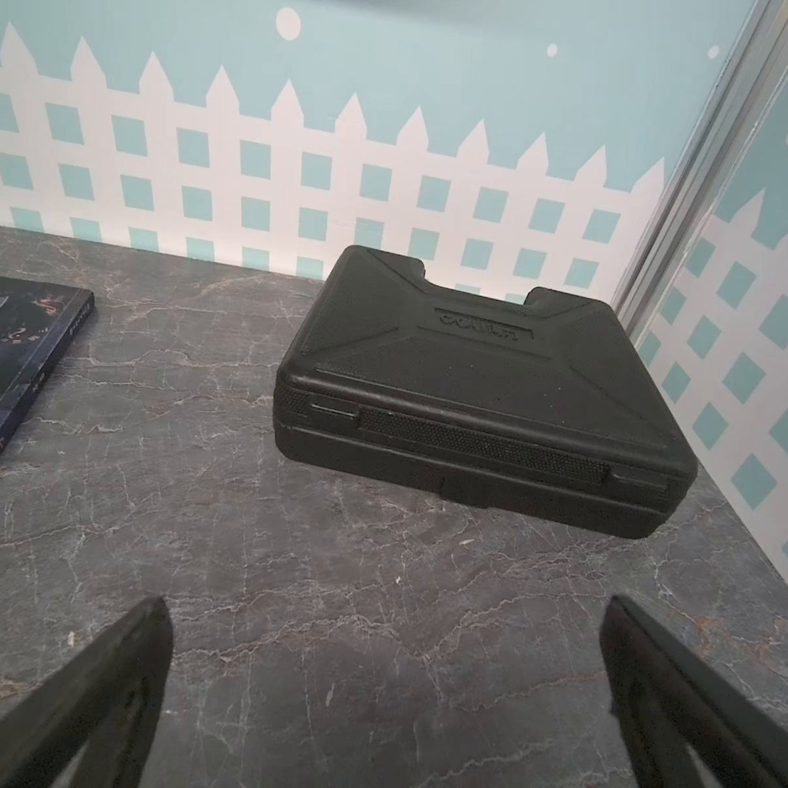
What's the biggest dimension of the thick black plastic case at column 470, row 398?
=> Roughly 0.223 m.
Quick one: depth of the thick black plastic case at column 470, row 398?
=> Roughly 0.241 m.
